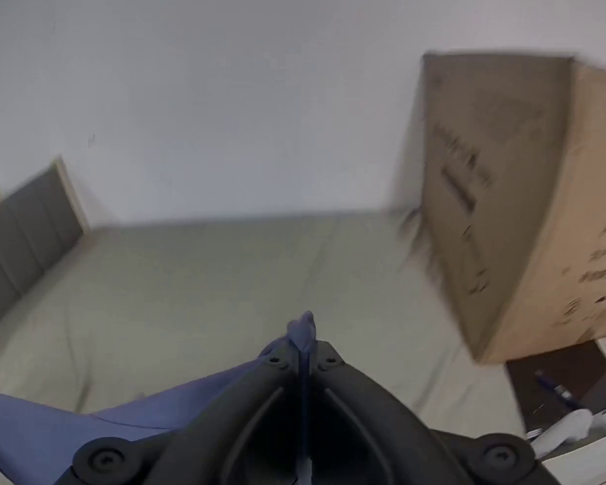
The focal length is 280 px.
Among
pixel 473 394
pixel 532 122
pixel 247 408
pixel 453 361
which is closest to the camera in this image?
pixel 247 408

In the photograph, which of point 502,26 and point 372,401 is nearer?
point 372,401

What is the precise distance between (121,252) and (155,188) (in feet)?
0.943

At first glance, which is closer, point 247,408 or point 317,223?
point 247,408

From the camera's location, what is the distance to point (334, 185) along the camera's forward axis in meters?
0.921

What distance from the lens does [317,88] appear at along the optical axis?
75.0cm

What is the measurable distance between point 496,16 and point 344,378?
3.336 feet

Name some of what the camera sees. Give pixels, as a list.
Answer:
- shirt (35, 417)

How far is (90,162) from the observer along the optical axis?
3.176 ft

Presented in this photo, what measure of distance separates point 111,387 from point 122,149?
0.879 m

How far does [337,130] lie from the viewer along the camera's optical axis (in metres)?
0.818

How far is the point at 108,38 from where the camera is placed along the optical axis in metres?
0.666

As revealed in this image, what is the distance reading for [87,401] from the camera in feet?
1.393

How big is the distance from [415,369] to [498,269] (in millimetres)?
230

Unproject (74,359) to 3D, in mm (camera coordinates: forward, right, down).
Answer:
(517, -576, 306)

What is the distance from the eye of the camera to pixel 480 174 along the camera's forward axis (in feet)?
1.350

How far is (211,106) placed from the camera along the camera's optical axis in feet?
2.658

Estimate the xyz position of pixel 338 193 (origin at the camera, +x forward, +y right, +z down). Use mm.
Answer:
(936, 121, -167)
